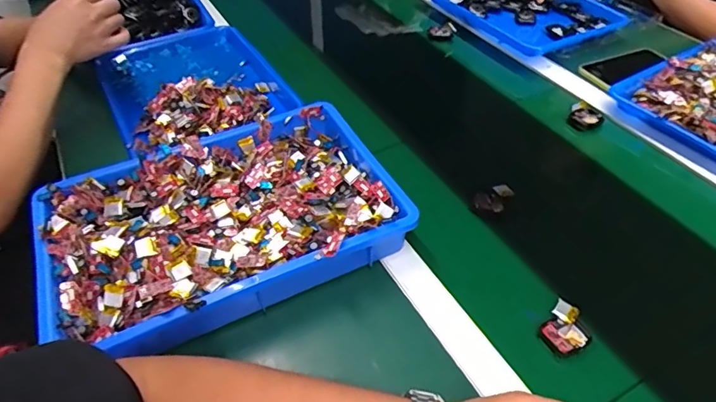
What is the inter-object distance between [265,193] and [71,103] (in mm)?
406

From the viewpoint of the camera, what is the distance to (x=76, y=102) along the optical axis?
2.460ft

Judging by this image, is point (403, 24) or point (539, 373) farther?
point (403, 24)

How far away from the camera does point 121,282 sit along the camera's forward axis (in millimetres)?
474

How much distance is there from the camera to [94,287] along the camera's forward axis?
47.0 centimetres

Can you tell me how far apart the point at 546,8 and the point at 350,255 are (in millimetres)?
686

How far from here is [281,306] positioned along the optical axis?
51.2 centimetres

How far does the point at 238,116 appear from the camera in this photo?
0.673 meters

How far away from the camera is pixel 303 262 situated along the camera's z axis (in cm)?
47.1

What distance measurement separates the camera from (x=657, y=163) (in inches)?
26.83

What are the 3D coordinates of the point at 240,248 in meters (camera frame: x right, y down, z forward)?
(-0.119, 0.048, 0.496)

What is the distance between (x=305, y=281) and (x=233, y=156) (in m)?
0.201

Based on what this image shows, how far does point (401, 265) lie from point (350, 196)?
0.315 feet

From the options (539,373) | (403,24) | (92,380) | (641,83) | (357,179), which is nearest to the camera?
(92,380)

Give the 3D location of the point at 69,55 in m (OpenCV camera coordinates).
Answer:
(-0.389, -0.196, 0.659)

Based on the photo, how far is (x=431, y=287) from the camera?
56.6 centimetres

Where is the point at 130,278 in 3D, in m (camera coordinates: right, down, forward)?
(-0.221, 0.075, 0.476)

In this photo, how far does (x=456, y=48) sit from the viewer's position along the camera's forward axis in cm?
88.5

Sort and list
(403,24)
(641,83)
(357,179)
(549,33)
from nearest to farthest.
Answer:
(357,179), (641,83), (549,33), (403,24)

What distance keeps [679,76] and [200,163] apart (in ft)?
2.247

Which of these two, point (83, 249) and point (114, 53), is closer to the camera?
point (83, 249)

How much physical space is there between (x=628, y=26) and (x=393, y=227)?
676 mm
